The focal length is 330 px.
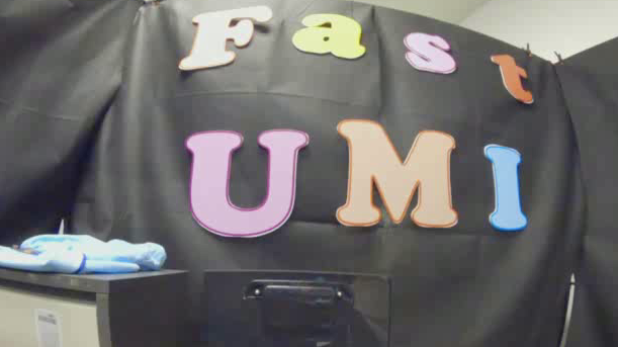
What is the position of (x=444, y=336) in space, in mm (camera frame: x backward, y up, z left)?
(-726, -481, -366)

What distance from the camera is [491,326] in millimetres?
744

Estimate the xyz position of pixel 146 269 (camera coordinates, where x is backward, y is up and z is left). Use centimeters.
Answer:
(-45.6, -15.8, 26.0)

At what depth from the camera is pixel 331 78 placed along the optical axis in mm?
946

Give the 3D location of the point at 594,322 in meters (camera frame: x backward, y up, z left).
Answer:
(-0.663, -0.473, -0.934)

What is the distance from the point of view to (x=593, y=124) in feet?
2.96

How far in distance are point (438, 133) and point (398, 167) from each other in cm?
19.3

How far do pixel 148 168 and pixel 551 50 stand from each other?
1723 mm

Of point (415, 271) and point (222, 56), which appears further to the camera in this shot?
point (222, 56)

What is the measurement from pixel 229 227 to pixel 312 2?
3.101 ft

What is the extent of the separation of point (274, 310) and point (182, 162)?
511 mm

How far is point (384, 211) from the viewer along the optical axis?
2.706 feet

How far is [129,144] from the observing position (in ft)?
2.75

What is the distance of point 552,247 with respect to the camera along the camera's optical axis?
835mm

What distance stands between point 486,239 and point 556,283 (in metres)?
0.36

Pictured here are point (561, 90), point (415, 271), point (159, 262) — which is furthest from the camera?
point (561, 90)

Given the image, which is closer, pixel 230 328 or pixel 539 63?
pixel 230 328

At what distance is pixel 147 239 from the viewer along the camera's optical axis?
29.68 inches

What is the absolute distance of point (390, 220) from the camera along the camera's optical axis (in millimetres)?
817

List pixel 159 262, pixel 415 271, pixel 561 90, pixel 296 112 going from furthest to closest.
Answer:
1. pixel 561 90
2. pixel 296 112
3. pixel 415 271
4. pixel 159 262

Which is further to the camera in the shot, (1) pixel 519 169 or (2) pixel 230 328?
(1) pixel 519 169

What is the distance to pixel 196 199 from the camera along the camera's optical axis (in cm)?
79.9

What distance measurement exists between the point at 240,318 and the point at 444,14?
2.00 m
